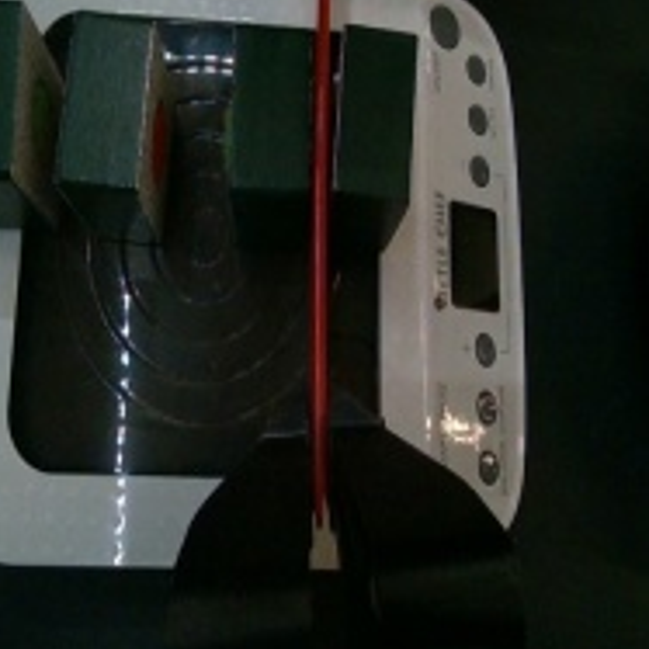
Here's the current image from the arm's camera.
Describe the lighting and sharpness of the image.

The image is dim and slightly blurry, with a few bright reflections on the shiny surfaces.

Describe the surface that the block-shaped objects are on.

They are on a white appliance with a dark, square top marked with curved lines and a panel of round buttons on its right.

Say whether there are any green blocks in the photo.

Yes, there are several dark green blocks near the top of the photo.

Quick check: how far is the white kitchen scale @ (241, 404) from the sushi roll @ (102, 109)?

Looks like 3.2 in.

